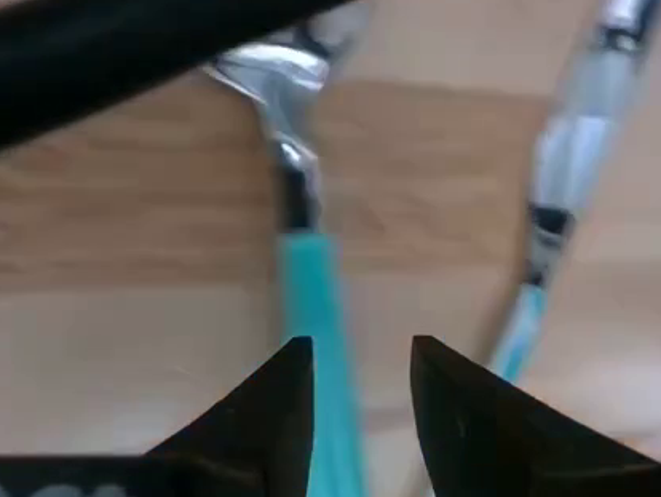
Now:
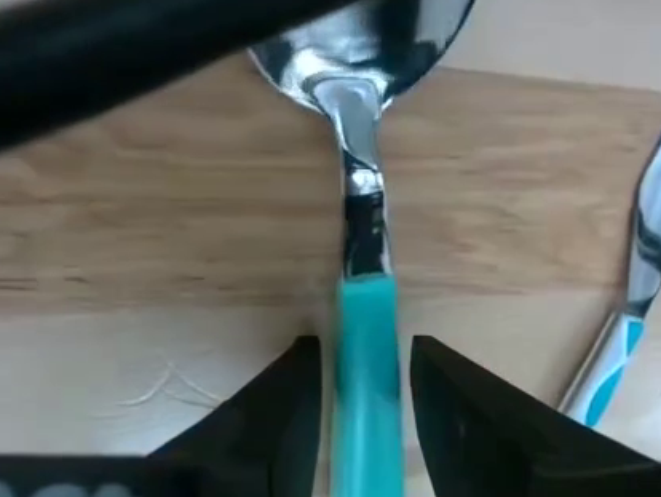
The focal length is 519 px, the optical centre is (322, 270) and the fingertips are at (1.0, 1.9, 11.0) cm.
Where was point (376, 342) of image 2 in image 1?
[315, 295]
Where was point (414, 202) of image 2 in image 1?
[338, 191]
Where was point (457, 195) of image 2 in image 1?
[373, 185]
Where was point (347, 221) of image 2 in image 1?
[285, 186]
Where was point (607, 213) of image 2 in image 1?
[501, 198]
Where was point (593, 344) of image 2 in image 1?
[505, 311]
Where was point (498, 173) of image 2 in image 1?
[406, 166]
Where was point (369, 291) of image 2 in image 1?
[306, 246]
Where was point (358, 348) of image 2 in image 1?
[300, 301]
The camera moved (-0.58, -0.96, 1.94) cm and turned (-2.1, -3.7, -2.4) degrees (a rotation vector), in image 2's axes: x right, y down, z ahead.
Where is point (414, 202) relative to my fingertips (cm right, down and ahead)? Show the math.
Same point in image 1: (338, 191)
Lens distortion: small
Corrected for the turn = (338, 191) rotated by (2.1, 3.7, 2.4) degrees = (376, 172)
Disparity in x = 376 - 414 = -38 px
Pixels from centre = 376 - 322 = 54 px
Depth = (focal length * move right - pixels from centre * move ahead) / disparity = (519 * (-0.58) - 54 * 1.94) / (-38) = (-301.02 - 104.76) / (-38) = -405.78 / (-38) = 10.7 cm
Right of the camera = (x - centre x) * depth / focal length = (414 - 322) * 10.7 / 519 = 1.9 cm
Down from the camera = (y - centre y) * depth / focal length = (202 - 270) * 10.7 / 519 = -1.4 cm
Offset = (right, down, depth) - fingertips = (1.9, -1.4, 10.7) - (1.0, 1.9, 11.0) = (0.9, -3.3, -0.3) cm
Is that point where the fingertips would close? no
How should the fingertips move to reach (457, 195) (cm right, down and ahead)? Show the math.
Same point in image 1: (373, 185)
Lens distortion: small
Corrected for the turn = (373, 185) rotated by (2.1, 3.7, 2.4) degrees = (412, 167)
Disparity in x = 412 - 457 = -45 px
Pixels from centre = 412 - 322 = 90 px
Depth = (focal length * move right - pixels from centre * move ahead) / disparity = (519 * (-0.58) - 90 * 1.94) / (-45) = (-301.02 - 174.6) / (-45) = -475.62 / (-45) = 10.6 cm
Right of the camera = (x - centre x) * depth / focal length = (457 - 322) * 10.6 / 519 = 2.8 cm
Down from the camera = (y - centre y) * depth / focal length = (195 - 270) * 10.6 / 519 = -1.5 cm
Offset = (right, down, depth) - fingertips = (2.8, -1.5, 10.6) - (1.0, 1.9, 11.0) = (1.8, -3.4, -0.4) cm
Is that point where the fingertips would close? no
